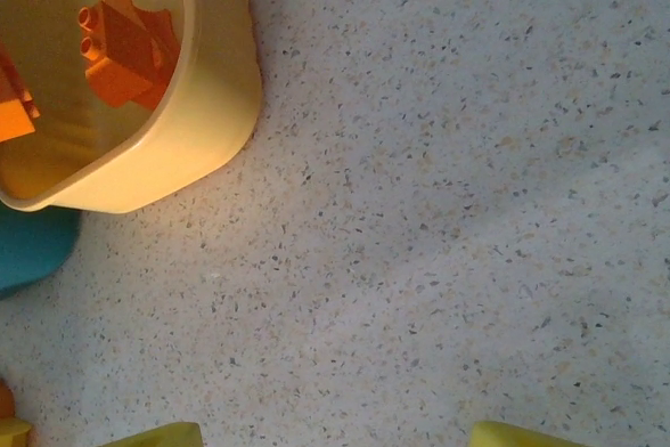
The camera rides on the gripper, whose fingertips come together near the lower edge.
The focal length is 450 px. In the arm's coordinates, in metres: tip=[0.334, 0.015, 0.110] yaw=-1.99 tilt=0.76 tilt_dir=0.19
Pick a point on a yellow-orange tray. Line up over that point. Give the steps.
Yellow-orange tray: pixel (178, 137)
Going straight down, the gripper lands at: (452, 394)
Gap right in the picture ~ -0.100 m
Gap up in the picture ~ 0.111 m
Picture right, in the arm's axes = (cos(yaw), sin(yaw)) = (cos(-1.99), sin(-1.99)) = (-0.407, -0.913)
Picture up, in the arm's axes = (-sin(yaw), cos(yaw)) = (0.913, -0.407)
Move = gap right * picture right + gap up * picture up = -0.100 * (-0.407, -0.913) + 0.111 * (0.913, -0.407) = (0.142, 0.046) m
Goal = tip + move = (0.334, 0.015) + (0.142, 0.046) = (0.476, 0.061) m
Length of the move = sqrt(0.142**2 + 0.046**2) = 0.149 m
Lined up already (within 0.02 m)? 0.149 >= 0.02, so no
